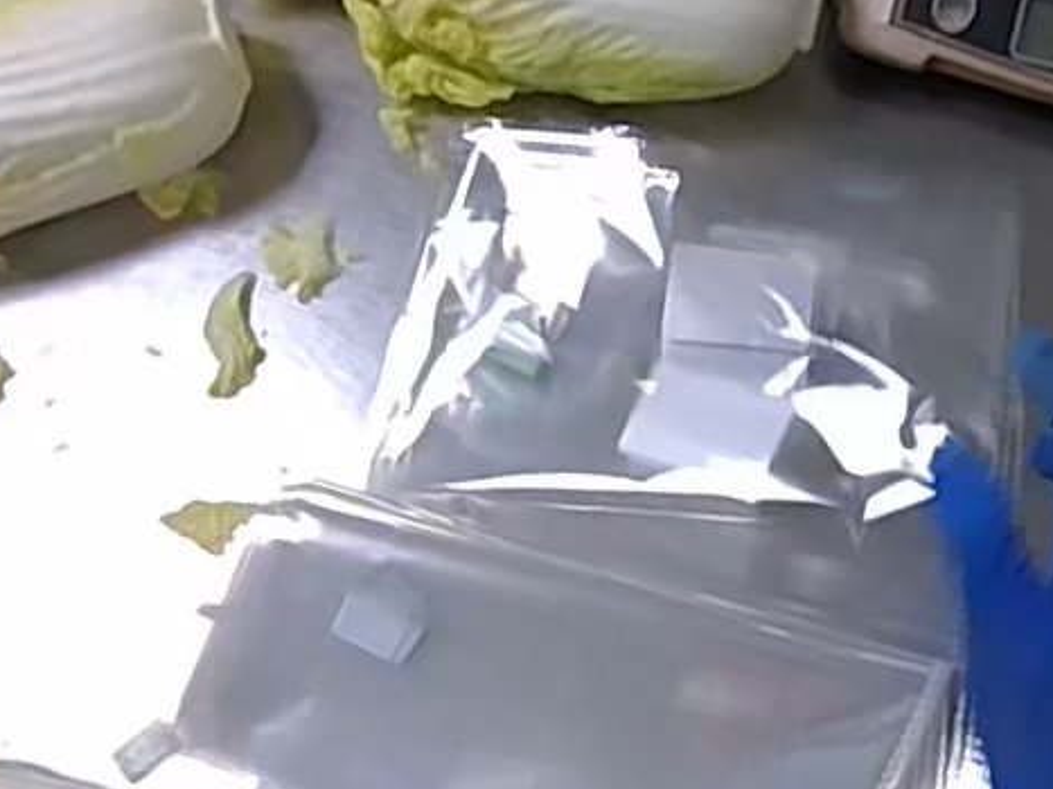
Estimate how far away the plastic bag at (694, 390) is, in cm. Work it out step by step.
Edges: (416, 266), (1015, 440)
True span ≈ 25.2 cm
Apparent span = √((1015 - 416)² + (440 - 266)²) = 624 px
Focal length ≈ 1320 px
Depth = focal length × true span / apparent span = 1320 × 25.2 / 624 = 53.3 cm
